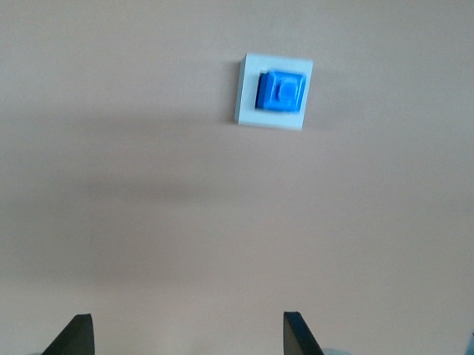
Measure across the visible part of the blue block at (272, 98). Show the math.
Physical size ≈ 9.0 cm
Endpoints: (269, 126), (277, 57)
Apparent size = sqrt((277 - 269)^2 + (126 - 57)^2) = 69 px
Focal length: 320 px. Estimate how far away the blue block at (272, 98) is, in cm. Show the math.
Distance from the camera = focal length * physical size / apparent size = 320 * 9.0 / 69 = 41.7 cm
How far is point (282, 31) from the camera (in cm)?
48.6
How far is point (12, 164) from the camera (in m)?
0.54
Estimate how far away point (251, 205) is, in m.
0.56
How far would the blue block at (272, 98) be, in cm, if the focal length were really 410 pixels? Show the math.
Distance from the camera = focal length * physical size / apparent size = 410 * 9.0 / 69 = 53.5 cm
